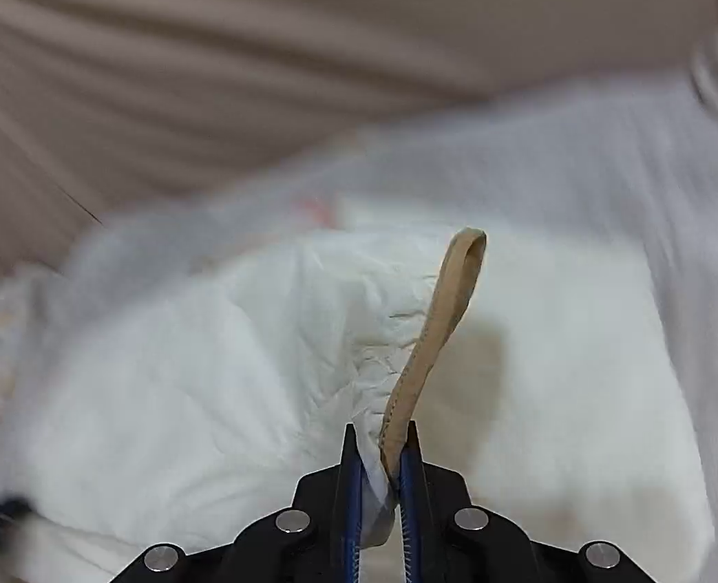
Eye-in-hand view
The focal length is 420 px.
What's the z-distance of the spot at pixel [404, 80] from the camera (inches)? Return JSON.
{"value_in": 17.4}
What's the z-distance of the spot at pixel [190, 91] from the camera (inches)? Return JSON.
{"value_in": 18.2}
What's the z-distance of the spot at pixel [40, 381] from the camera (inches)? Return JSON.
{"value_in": 19.8}
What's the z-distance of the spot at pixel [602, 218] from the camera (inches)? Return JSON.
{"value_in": 10.7}
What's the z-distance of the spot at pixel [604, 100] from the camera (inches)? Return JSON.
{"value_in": 14.2}
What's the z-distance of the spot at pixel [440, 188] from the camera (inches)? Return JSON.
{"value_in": 14.4}
